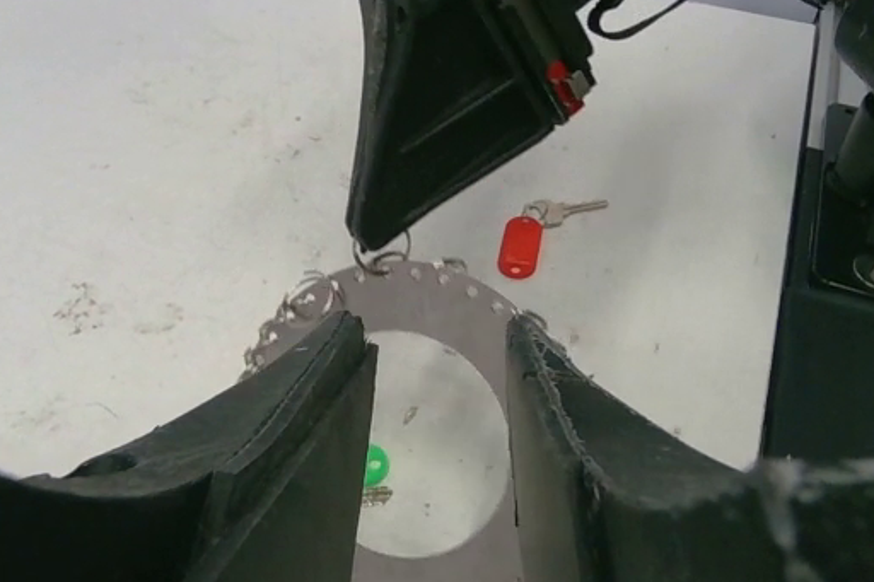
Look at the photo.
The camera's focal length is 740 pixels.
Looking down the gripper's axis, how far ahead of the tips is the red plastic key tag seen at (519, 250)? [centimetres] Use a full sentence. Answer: Looking down the gripper's axis, the fingertips are behind the red plastic key tag seen at (519, 250) by 18.8 cm.
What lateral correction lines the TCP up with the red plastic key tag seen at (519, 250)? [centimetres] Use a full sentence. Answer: In the left-right direction, the red plastic key tag seen at (519, 250) is displaced from the claw by 3.8 cm right.
